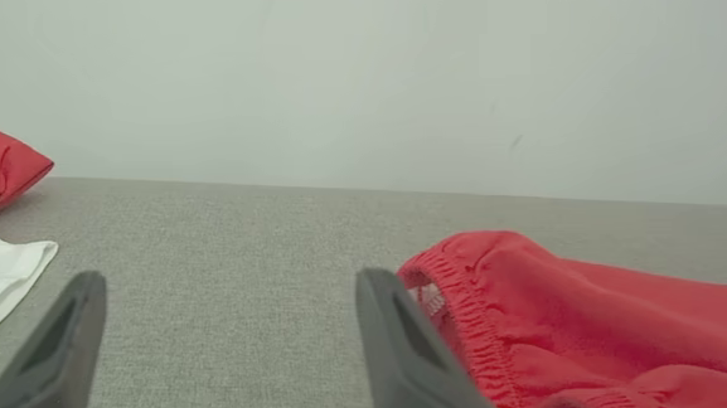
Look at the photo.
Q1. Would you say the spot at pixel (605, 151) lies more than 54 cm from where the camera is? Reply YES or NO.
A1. YES.

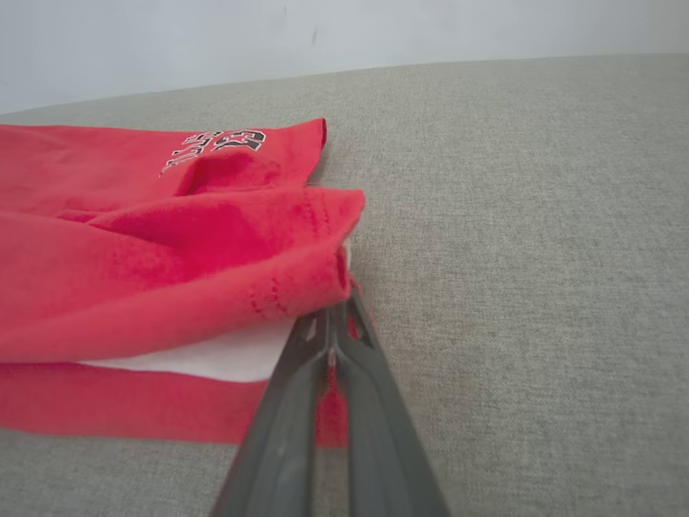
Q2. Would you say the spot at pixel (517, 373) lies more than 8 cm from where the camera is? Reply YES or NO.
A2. YES.

